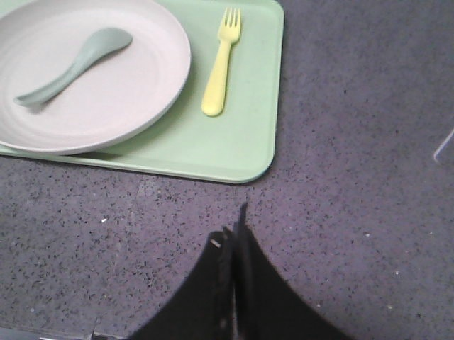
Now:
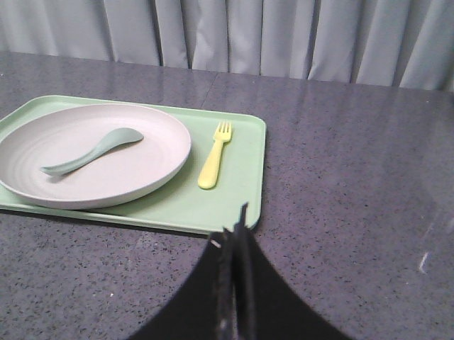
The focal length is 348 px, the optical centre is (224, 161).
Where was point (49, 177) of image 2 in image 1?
[27, 108]
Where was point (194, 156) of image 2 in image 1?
[196, 67]
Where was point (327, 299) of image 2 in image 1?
[342, 255]
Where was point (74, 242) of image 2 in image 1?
[70, 191]
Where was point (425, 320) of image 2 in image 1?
[444, 277]
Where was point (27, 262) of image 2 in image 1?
[23, 217]
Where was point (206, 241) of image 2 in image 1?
[213, 186]
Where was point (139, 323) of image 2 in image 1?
[148, 287]
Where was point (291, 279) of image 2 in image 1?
[306, 231]
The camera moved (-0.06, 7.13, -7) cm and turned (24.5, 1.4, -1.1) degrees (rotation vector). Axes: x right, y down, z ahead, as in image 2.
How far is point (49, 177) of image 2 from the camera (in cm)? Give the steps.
Same point in image 1: (27, 108)
Lens distortion: small
With the camera's turn undone = (27, 108) rotated by (-24.5, -1.4, 1.1) degrees = (10, 256)
Parallax in y = 256 - 177 = 79 px
Pixels from centre = 256 - 161 = 95 px
Depth = (focal length * move down - pixels from centre * move ahead) / parallax = (348 * 7.13 - 95 * (-7)) / 79 = (2481.24 - (-665)) / 79 = 3146.24 / 79 = 39.8 cm
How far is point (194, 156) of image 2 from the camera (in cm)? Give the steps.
Same point in image 1: (196, 67)
Lens distortion: small
With the camera's turn undone = (196, 67) rotated by (-24.5, -1.4, 1.1) degrees = (188, 218)
Parallax in y = 218 - 156 = 62 px
Pixels from centre = 218 - 161 = 57 px
Depth = (focal length * move down - pixels from centre * move ahead) / parallax = (348 * 7.13 - 57 * (-7)) / 62 = (2481.24 - (-399)) / 62 = 2880.24 / 62 = 46.5 cm
